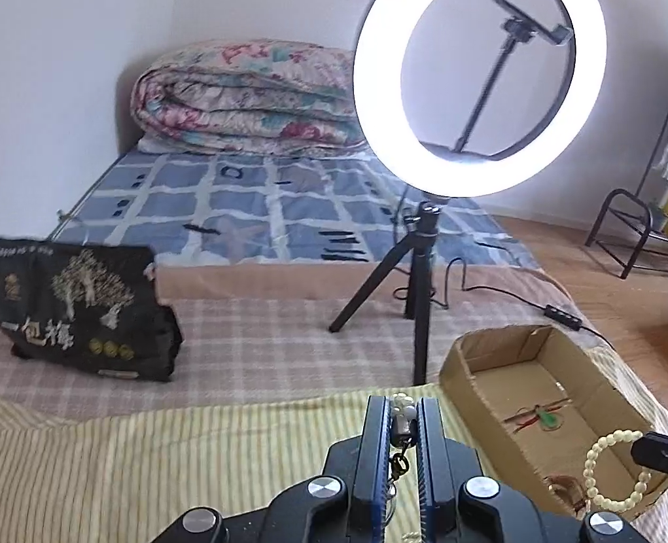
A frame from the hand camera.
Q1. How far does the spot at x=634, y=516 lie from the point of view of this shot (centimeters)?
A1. The depth is 22.0 centimeters.

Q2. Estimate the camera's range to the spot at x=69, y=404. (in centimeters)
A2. 33.1 centimeters, roughly.

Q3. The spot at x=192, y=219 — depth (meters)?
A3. It's about 0.718 meters away.

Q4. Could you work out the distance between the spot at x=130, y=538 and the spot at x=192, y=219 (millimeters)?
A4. About 574 millimeters, straight-line.

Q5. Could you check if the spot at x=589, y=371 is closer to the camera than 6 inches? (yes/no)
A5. No.

